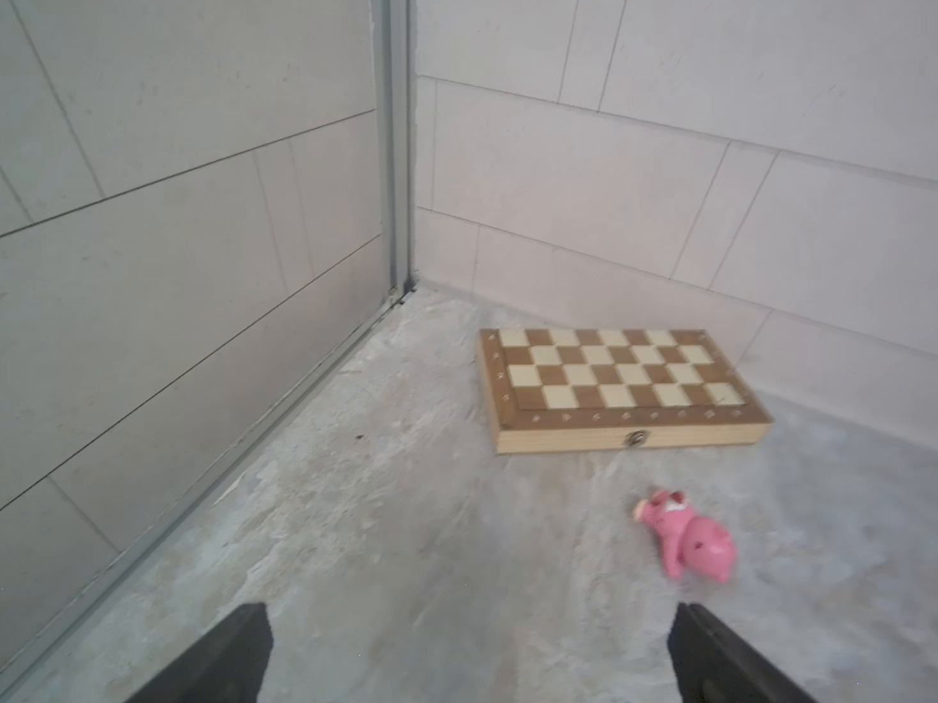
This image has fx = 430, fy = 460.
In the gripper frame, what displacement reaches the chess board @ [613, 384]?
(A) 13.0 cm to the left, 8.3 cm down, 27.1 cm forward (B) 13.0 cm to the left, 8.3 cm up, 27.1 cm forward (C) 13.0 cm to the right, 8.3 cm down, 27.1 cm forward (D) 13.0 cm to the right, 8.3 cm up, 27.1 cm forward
(C) 13.0 cm to the right, 8.3 cm down, 27.1 cm forward
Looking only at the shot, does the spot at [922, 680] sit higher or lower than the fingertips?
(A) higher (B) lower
(B) lower
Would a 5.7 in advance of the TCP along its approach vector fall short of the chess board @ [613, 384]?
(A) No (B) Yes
(B) Yes
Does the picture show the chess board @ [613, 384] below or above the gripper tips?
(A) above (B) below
(A) above
